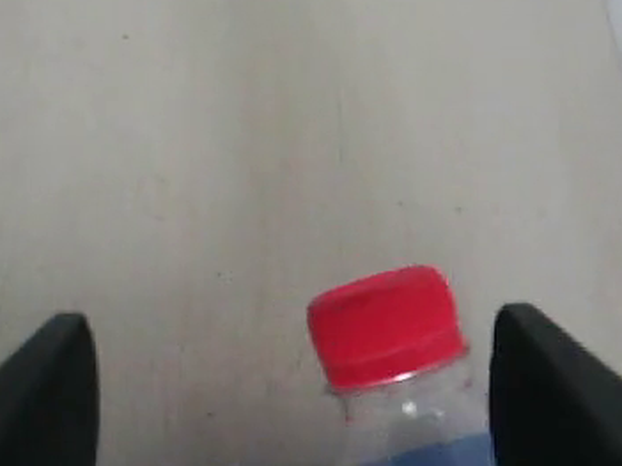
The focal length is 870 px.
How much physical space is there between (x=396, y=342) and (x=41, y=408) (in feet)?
0.25

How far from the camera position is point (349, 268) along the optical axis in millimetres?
283

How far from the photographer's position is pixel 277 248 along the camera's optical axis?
0.26 meters

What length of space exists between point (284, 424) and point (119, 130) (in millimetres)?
92

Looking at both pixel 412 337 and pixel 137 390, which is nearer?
pixel 412 337

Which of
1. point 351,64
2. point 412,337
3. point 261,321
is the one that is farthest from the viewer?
point 351,64

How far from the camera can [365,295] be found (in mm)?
162

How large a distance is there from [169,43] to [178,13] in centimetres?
1.3

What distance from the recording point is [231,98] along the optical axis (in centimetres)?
27.0

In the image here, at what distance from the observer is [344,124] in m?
0.30

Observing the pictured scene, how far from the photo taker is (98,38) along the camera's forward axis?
239mm

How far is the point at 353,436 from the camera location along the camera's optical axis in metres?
0.17

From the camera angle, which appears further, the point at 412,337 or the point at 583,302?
the point at 583,302

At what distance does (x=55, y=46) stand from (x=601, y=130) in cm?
32.0

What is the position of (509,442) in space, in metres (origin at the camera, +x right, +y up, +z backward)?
(0.025, -0.026, -0.114)

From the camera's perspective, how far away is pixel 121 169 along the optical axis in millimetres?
231

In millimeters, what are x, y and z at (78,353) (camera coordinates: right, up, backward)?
(-29, -15, -110)

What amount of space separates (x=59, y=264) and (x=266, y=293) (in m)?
0.07

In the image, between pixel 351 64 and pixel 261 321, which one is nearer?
pixel 261 321

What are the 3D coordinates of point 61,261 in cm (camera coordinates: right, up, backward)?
(-6.0, -0.7, -21.1)

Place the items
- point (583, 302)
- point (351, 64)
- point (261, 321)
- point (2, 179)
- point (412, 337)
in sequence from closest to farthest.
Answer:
point (412, 337) → point (2, 179) → point (261, 321) → point (351, 64) → point (583, 302)

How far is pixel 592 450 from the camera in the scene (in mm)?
89

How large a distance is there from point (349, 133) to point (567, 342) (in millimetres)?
204
